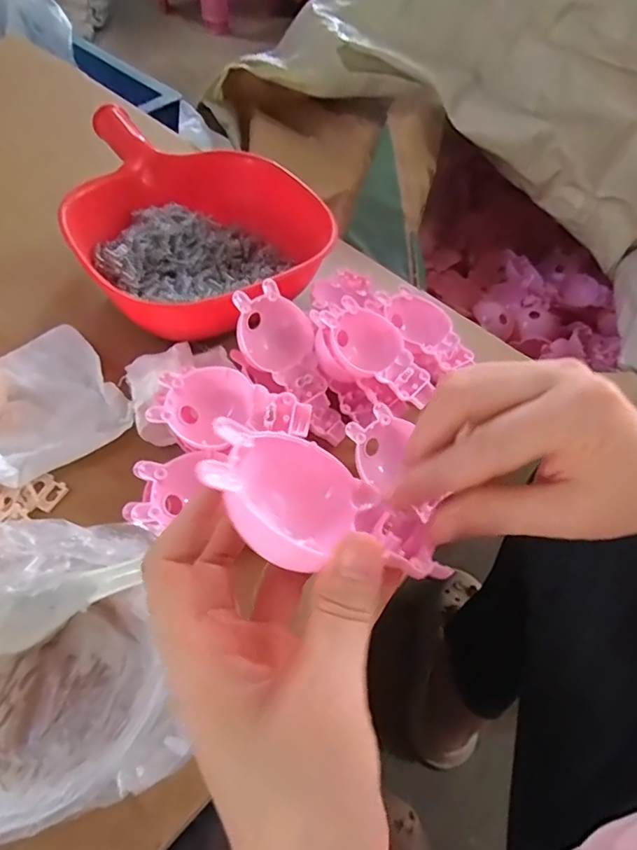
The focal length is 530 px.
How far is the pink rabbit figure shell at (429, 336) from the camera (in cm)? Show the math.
Edge pixels: (398, 291), (457, 369)
Actual span: about 8.3 cm
Apparent span = sqrt((457 - 398)^2 + (369 - 291)^2) = 98 px
Depth = focal length * actual span / apparent span = 530 * 8.3 / 98 = 44.9 cm
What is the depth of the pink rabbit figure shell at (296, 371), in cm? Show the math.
Edge pixels: (235, 292), (337, 444)
Actual span: about 13.9 cm
Apparent span = sqrt((337 - 235)^2 + (444 - 292)^2) = 183 px
Depth = focal length * actual span / apparent span = 530 * 13.9 / 183 = 40.3 cm
